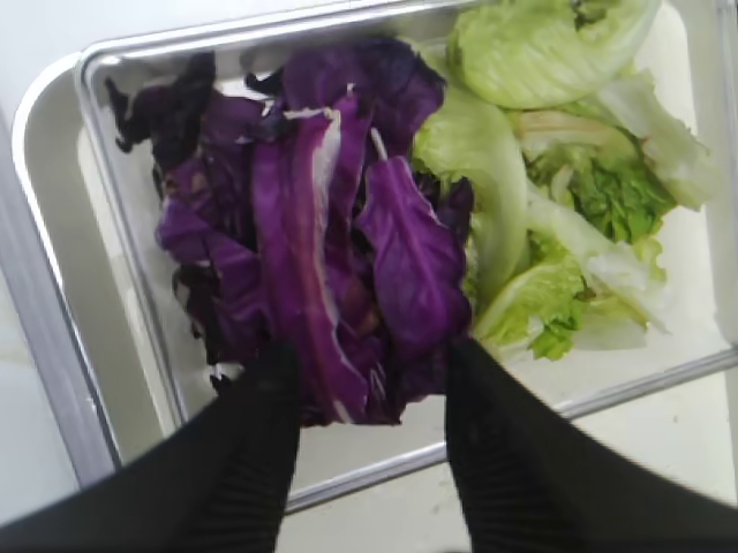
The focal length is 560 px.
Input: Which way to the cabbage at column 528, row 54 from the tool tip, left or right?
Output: Right, as far as I can tell.
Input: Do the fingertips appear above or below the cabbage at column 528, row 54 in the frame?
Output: The fingertips appear below the cabbage at column 528, row 54 in the frame.
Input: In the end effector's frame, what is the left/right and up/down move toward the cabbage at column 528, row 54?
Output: Shift 5.0 cm to the right and 6.2 cm up.
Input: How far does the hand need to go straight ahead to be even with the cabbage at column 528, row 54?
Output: Approx. 8.8 cm.
